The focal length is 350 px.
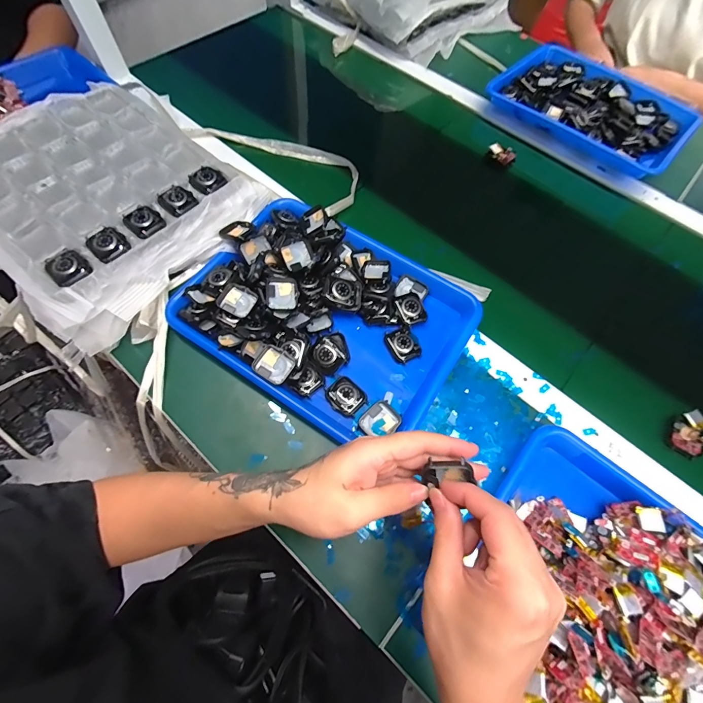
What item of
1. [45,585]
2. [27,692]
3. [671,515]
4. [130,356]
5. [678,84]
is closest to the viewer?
[27,692]

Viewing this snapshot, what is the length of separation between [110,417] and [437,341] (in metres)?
0.852

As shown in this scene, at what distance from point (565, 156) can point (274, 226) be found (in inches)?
21.11

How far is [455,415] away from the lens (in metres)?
0.412

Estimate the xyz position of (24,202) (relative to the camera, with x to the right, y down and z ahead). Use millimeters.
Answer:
(-398, -181, 424)

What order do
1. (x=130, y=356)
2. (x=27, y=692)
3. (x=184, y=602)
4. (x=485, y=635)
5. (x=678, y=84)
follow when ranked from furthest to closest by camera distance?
(x=678, y=84)
(x=130, y=356)
(x=184, y=602)
(x=27, y=692)
(x=485, y=635)

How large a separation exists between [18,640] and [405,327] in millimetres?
425

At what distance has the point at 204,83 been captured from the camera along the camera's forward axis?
2.616 ft

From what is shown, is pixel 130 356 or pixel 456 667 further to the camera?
pixel 130 356

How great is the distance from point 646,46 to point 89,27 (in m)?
1.072

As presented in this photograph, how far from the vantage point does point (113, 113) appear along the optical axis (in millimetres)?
498

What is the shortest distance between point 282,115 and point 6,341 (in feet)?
3.180

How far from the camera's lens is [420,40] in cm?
69.1

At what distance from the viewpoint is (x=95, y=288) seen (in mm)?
383

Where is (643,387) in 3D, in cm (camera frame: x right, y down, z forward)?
(36.3, 4.4, 43.4)

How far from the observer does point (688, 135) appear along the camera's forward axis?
598 mm

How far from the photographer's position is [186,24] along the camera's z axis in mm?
1218

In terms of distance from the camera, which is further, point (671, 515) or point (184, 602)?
point (184, 602)

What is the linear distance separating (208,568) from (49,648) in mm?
167

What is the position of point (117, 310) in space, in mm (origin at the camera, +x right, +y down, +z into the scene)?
(-277, -49, 413)

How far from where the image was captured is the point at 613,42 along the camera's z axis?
0.807m

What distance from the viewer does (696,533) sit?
0.347 meters

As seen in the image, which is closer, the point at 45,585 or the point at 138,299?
the point at 45,585
